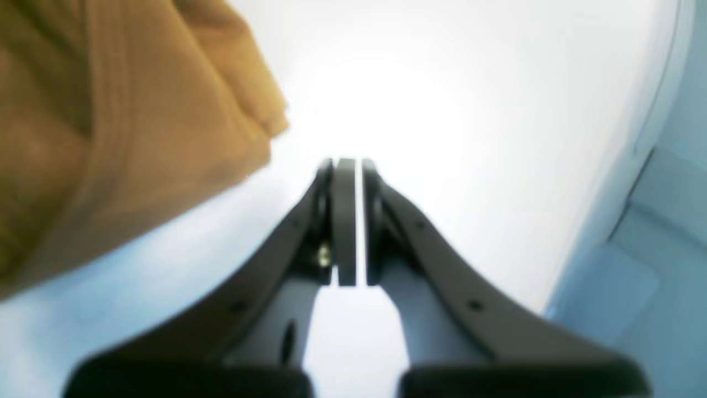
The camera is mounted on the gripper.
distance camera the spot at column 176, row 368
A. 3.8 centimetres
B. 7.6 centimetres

A

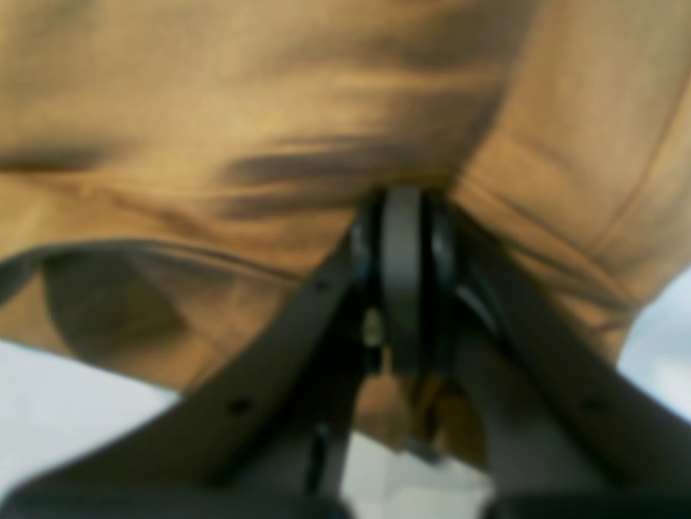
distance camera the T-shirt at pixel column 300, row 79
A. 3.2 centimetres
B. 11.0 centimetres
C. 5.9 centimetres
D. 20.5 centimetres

B

